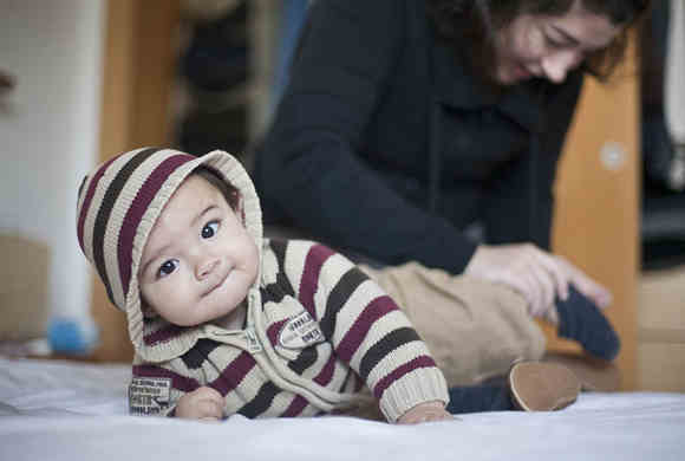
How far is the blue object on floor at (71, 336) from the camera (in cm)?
153.9
